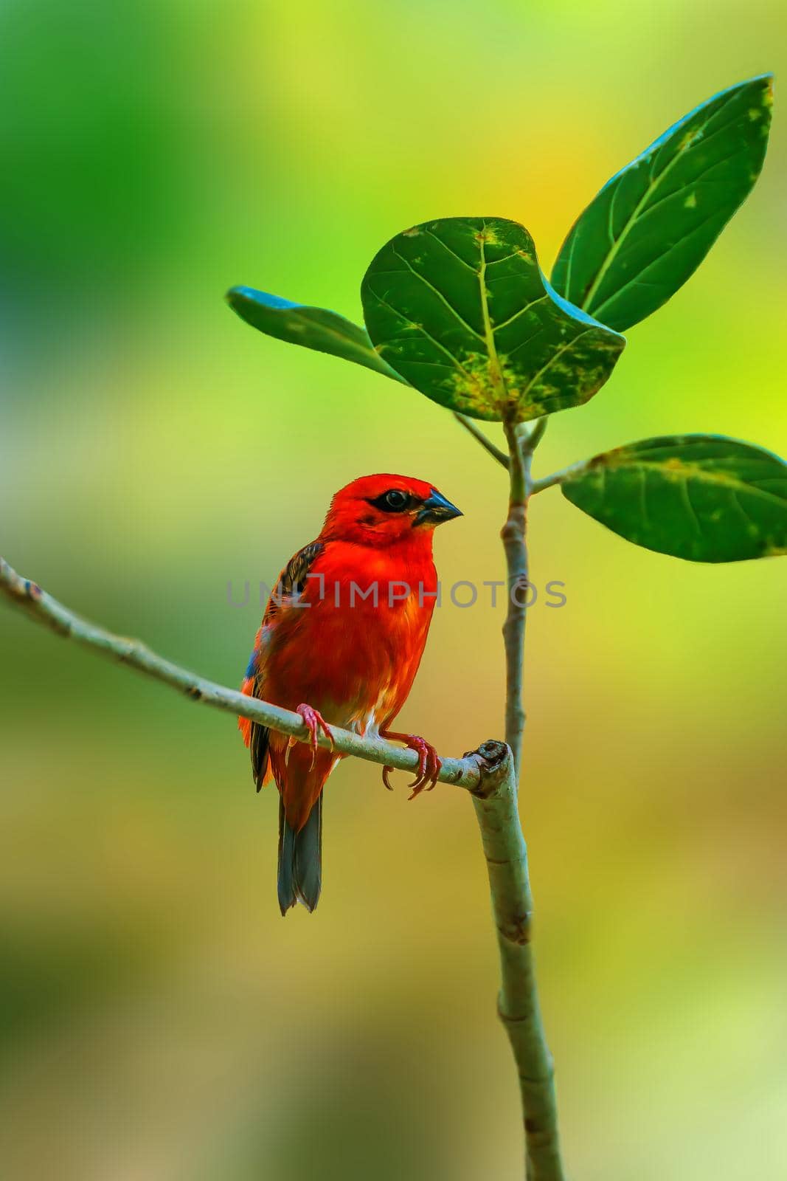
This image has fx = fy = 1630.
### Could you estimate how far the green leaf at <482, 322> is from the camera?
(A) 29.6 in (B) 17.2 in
B

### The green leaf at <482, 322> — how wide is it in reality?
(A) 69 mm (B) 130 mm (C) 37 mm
A

